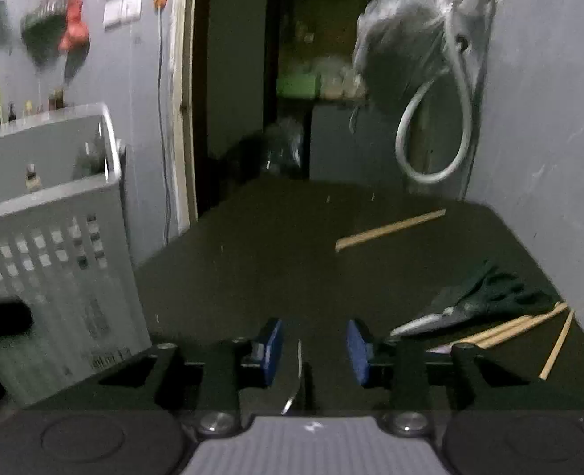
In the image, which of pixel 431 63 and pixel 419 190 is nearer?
pixel 431 63

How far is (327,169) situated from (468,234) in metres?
0.862

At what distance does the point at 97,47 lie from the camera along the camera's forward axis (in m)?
0.884

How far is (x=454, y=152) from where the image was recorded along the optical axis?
2.373ft

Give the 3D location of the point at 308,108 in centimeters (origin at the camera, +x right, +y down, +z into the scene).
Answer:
(9.3, -80.9, 196.8)

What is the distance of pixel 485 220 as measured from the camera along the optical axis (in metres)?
0.493

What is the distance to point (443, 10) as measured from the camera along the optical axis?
0.526 m

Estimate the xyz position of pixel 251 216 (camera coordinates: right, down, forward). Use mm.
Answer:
(-60, -30, 483)

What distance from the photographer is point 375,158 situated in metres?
1.155

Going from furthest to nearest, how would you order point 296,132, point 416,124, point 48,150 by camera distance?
point 296,132
point 416,124
point 48,150

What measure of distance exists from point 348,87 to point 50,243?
6.789 ft

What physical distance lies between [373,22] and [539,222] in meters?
0.483

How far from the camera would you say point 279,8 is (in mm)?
1776

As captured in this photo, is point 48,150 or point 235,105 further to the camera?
point 235,105

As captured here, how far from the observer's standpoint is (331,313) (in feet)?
0.910

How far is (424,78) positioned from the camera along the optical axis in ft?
2.035

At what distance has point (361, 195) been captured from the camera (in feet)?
1.901

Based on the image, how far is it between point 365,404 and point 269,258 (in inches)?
8.27

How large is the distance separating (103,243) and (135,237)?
3.685 ft

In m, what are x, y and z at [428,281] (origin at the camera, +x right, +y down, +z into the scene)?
(0.142, 0.046, 0.322)

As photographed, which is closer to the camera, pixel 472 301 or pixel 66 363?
pixel 66 363

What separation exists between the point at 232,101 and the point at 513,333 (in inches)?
79.73

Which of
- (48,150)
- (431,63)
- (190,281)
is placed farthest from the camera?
(431,63)
